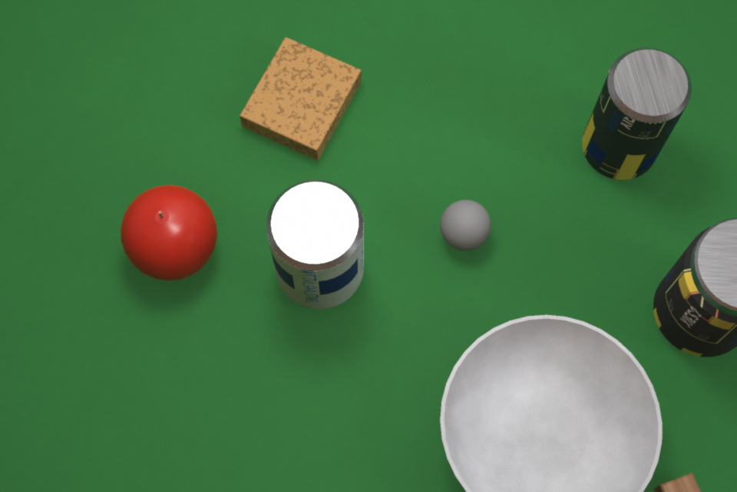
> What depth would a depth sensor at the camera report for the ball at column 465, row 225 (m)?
0.956 m
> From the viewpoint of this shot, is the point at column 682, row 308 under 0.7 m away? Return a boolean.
false
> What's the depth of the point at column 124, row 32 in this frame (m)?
1.062 m
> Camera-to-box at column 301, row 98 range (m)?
1.015 m
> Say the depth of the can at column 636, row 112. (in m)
0.902 m
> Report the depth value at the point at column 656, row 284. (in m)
0.983 m
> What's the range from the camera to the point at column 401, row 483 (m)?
0.926 m
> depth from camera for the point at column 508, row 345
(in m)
0.936 m
